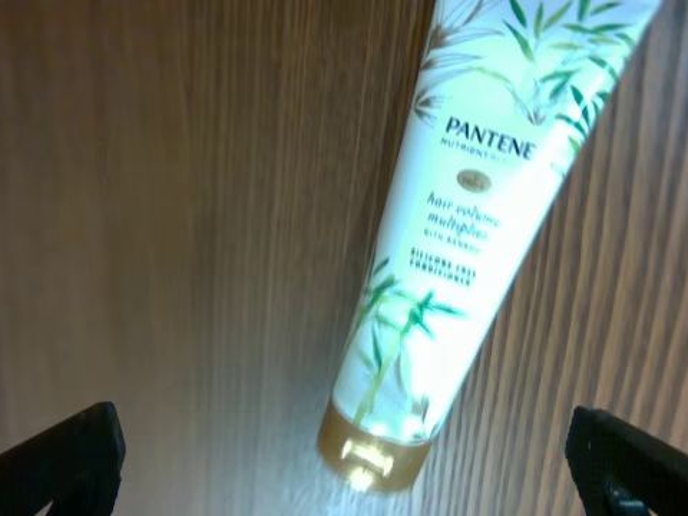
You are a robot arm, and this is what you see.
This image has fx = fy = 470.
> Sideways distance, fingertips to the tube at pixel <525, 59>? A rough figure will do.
6 cm right
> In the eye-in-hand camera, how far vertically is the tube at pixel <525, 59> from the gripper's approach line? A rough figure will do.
7 cm up
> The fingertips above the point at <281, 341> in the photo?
no
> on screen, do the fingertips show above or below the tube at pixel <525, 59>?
below
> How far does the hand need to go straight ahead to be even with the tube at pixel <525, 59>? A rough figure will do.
11 cm
